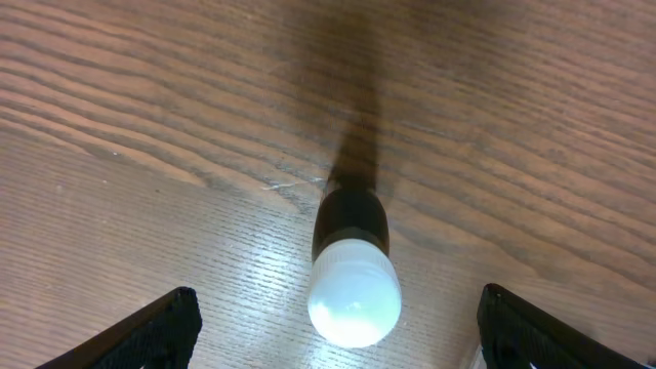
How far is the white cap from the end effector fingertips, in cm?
0.8 centimeters
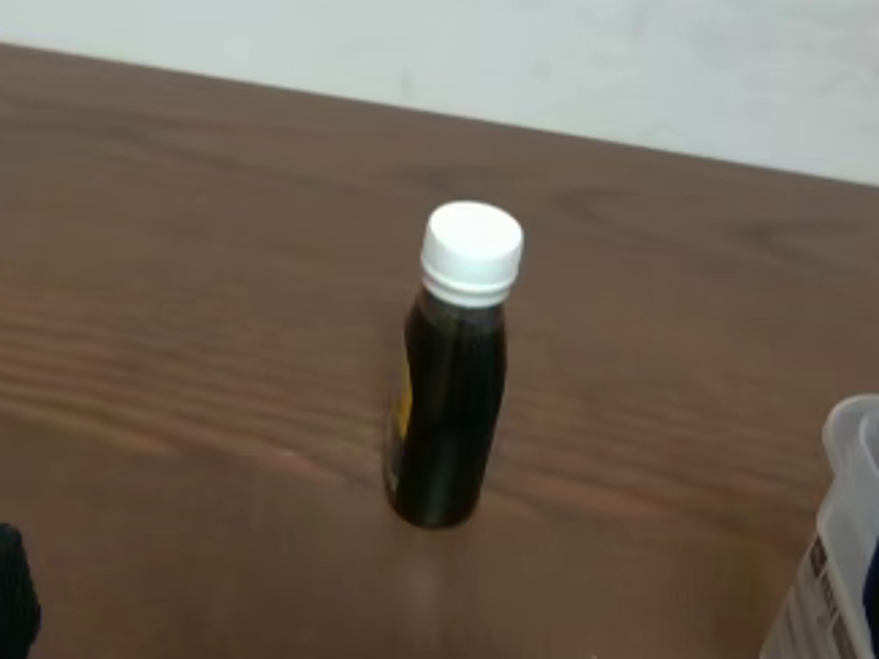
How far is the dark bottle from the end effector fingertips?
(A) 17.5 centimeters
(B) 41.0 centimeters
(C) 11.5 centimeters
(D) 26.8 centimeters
A
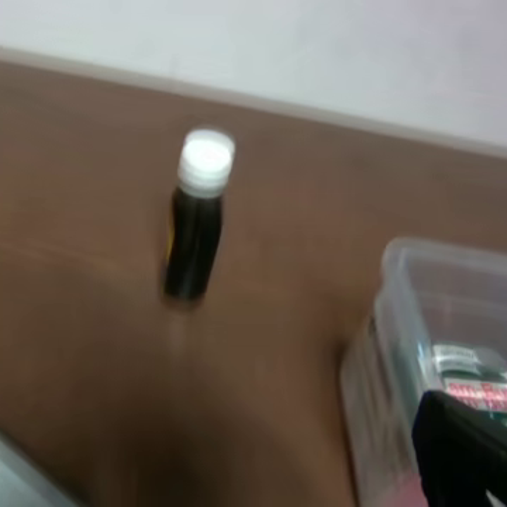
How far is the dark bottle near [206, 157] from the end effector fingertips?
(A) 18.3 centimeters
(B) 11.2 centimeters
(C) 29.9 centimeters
A
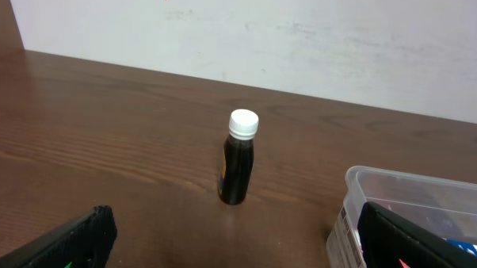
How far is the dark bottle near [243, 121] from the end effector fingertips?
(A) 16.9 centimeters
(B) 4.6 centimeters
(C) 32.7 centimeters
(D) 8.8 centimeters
A
